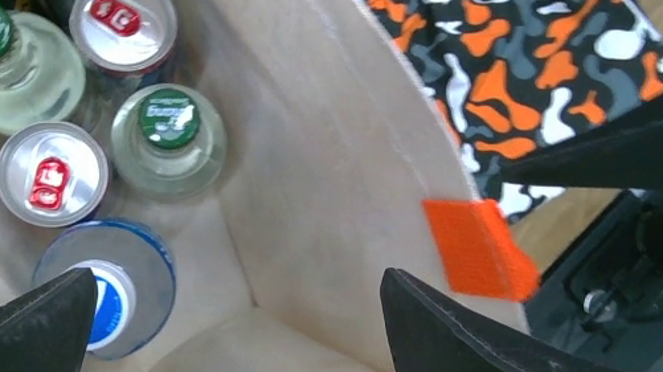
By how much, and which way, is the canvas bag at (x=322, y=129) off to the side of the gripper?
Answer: Roughly 1.4 in to the right for the canvas bag at (x=322, y=129).
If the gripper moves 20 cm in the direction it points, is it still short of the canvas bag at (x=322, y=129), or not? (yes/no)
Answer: no
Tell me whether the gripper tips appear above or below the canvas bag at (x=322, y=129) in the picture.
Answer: In the picture, the gripper tips are below the canvas bag at (x=322, y=129).
